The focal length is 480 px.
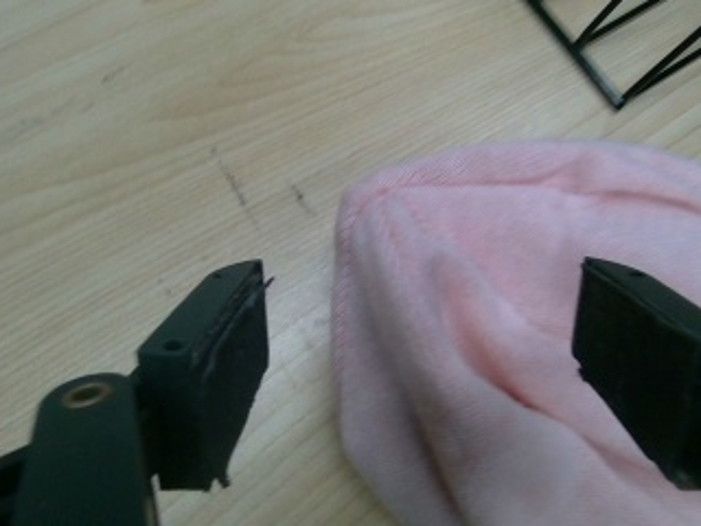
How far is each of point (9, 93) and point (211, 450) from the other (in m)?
0.207

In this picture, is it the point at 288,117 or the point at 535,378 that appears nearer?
the point at 535,378

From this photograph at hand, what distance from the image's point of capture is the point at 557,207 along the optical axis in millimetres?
161

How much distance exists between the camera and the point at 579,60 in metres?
0.206

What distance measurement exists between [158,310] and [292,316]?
0.168ft

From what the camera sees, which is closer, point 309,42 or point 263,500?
point 263,500

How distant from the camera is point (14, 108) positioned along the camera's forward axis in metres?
0.204

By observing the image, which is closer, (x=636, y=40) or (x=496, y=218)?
(x=496, y=218)

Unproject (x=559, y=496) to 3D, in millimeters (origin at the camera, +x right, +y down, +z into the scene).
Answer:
(65, 72, 143)

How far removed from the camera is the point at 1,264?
19.0cm

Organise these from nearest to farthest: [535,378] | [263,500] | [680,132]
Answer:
[535,378], [263,500], [680,132]

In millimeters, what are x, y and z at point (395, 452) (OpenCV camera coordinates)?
(15, 63, 157)

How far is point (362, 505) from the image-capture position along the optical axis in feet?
0.554

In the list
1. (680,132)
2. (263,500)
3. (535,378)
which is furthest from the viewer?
(680,132)

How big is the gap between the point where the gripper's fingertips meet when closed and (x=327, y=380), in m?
0.079

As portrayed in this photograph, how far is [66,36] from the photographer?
0.212 meters

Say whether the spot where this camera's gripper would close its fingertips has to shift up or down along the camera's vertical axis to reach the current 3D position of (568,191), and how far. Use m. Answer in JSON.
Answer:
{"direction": "up", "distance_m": 0.033}

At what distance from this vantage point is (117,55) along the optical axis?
0.209 meters

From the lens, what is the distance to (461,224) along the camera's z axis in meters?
0.162

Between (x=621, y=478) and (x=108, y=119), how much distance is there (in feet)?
0.769

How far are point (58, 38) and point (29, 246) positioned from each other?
0.094 metres

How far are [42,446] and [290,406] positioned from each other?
0.125 m

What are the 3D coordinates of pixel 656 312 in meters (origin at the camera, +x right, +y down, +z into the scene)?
(0.049, 0.008, 0.074)

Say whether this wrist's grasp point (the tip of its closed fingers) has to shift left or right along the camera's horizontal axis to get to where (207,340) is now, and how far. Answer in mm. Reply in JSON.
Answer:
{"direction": "left", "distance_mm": 36}

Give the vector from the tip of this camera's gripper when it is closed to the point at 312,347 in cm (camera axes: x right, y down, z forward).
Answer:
(-2.9, 2.5, 6.8)

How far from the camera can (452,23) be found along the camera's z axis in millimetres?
212

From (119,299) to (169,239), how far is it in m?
0.029
